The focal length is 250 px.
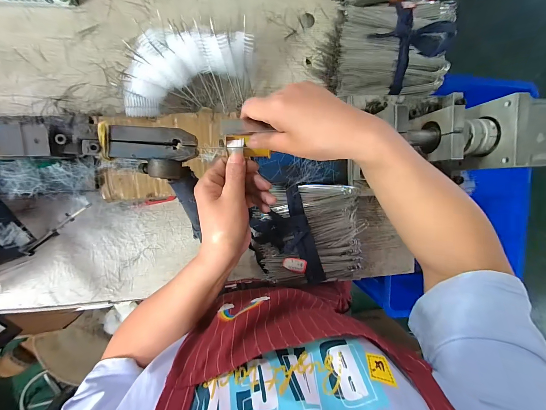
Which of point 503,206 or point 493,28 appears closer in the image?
point 503,206

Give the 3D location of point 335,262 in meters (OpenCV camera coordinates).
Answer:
(0.101, 0.093, 0.408)

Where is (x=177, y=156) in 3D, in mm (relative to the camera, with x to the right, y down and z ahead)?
(-100, -51, 265)

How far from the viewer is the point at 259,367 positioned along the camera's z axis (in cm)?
22.1

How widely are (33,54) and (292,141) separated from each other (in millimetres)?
428

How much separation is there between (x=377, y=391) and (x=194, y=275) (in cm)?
20.3

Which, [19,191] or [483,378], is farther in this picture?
[19,191]

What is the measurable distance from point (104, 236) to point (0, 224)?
116 mm

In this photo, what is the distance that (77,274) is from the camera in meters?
0.406

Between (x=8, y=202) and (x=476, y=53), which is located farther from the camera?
(x=476, y=53)

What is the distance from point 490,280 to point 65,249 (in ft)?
1.839

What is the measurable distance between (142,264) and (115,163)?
16.9 cm

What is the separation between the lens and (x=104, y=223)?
0.399m

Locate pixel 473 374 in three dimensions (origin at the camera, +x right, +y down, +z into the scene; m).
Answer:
(0.160, 0.135, 0.201)

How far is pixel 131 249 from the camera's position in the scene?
412mm

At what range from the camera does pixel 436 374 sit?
0.225m

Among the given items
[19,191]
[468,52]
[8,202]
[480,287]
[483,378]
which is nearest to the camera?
[483,378]

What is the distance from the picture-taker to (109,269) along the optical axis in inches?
16.20

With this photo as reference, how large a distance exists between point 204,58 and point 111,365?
382 millimetres

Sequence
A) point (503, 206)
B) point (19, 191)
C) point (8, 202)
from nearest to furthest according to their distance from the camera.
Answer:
1. point (19, 191)
2. point (8, 202)
3. point (503, 206)

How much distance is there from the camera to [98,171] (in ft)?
1.146

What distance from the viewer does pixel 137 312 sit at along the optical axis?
11.73 inches

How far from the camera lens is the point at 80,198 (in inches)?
14.80
